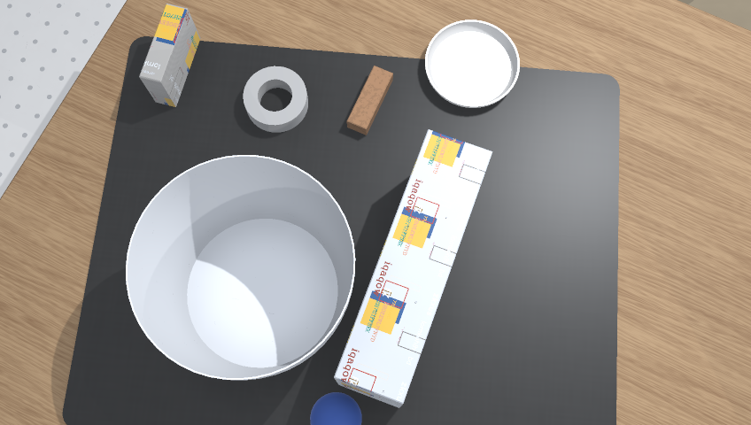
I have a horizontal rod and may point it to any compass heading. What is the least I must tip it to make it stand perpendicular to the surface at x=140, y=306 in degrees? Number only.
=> 4
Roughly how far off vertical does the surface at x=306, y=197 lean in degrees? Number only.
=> 7
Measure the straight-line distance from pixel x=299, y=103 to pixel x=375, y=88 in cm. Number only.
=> 7.2
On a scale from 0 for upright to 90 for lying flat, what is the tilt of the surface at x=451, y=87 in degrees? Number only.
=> 90
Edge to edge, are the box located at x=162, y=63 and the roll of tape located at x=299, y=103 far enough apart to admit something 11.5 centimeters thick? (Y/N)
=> N
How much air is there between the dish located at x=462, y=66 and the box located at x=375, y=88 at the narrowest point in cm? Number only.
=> 3.1
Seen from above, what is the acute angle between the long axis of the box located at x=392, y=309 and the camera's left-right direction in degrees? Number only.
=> 70
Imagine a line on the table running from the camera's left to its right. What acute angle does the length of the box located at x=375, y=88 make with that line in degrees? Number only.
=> 66
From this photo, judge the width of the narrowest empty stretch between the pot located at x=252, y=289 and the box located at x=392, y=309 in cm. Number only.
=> 0.9
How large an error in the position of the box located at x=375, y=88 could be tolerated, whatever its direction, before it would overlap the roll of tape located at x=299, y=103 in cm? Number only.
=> 4.1
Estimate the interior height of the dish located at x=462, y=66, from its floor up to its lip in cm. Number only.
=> 1.1
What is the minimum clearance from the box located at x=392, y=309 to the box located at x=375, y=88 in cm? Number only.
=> 5.9
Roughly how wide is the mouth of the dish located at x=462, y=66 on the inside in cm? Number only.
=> 8.5
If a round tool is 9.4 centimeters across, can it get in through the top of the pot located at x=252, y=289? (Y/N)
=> Y
